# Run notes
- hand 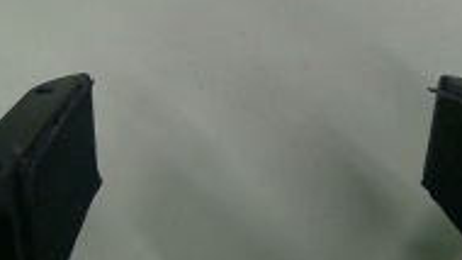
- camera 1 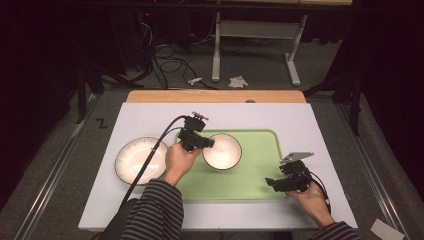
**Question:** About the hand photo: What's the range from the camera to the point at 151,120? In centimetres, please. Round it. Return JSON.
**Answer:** {"result_cm": 15}

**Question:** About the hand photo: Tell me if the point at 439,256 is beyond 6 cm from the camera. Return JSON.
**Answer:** {"result": true}

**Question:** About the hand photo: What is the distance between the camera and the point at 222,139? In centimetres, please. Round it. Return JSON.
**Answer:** {"result_cm": 15}

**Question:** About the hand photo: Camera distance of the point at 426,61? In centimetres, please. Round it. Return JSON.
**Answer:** {"result_cm": 15}

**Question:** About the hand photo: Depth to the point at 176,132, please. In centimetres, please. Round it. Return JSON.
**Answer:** {"result_cm": 15}

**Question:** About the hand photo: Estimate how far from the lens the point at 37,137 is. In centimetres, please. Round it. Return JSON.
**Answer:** {"result_cm": 8}

